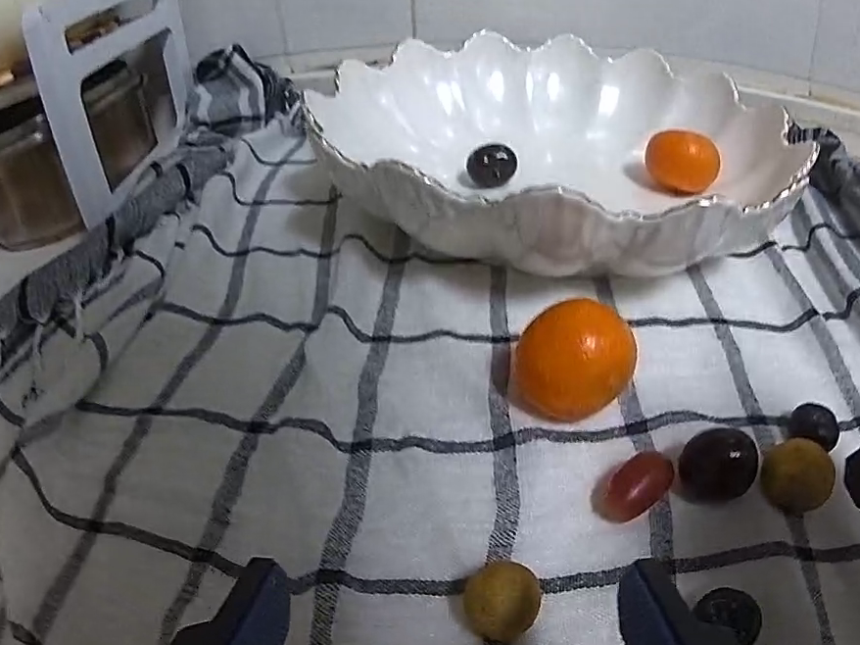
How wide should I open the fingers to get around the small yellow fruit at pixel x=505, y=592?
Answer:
1 in
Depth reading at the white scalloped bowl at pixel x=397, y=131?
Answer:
14 in
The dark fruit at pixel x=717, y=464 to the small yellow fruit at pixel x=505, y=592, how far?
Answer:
3 in
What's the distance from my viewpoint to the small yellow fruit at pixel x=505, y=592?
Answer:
6 in
